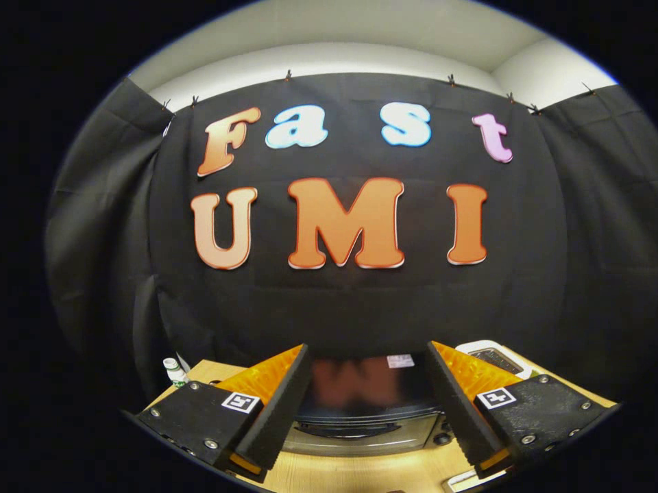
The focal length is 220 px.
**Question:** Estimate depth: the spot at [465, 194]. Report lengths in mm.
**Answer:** 631mm.

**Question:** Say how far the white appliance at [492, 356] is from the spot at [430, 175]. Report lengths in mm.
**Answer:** 629mm.

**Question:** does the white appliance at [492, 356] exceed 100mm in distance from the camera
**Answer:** Yes.

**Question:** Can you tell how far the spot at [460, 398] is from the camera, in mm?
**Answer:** 60mm.

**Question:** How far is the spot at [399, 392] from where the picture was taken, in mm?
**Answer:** 248mm.

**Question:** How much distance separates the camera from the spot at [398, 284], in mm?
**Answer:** 632mm.

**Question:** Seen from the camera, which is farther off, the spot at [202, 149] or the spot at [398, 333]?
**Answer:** The spot at [202, 149].

